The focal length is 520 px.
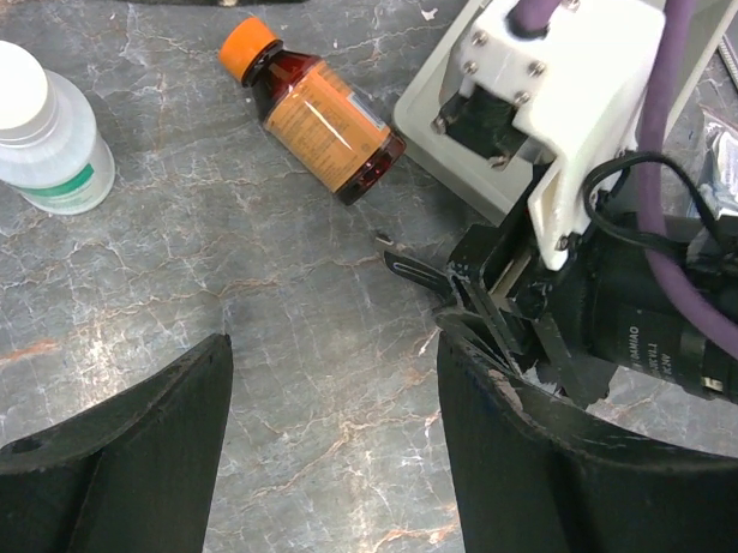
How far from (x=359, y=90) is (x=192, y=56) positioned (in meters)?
0.092

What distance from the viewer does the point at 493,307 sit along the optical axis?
0.177 meters

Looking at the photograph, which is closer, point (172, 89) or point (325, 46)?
point (172, 89)

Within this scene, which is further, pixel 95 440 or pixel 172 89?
pixel 172 89

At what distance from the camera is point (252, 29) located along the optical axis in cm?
24.4

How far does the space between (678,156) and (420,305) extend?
21.8cm

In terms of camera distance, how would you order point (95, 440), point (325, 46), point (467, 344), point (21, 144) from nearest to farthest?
point (95, 440) < point (467, 344) < point (21, 144) < point (325, 46)

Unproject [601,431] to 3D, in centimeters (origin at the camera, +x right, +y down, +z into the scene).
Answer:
(3.6, 2.4, 8.2)

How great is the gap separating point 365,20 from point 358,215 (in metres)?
0.114

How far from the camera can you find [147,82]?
0.856 ft

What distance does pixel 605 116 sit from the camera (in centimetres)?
13.9

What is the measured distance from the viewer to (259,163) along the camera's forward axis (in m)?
0.277

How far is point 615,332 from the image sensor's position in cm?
17.8

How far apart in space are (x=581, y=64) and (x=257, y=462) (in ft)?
0.752

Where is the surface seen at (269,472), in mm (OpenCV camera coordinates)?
(-53, 103, 268)

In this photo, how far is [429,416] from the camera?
297mm

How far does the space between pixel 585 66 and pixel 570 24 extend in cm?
1.3

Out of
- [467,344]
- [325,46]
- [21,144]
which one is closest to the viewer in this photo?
[467,344]

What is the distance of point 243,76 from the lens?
25.1 cm

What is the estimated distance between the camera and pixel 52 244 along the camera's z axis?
0.242 meters

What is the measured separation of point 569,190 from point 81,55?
0.793ft

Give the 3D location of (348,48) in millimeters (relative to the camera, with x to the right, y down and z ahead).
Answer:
(-12, -130, 296)

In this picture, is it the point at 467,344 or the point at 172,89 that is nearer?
the point at 467,344
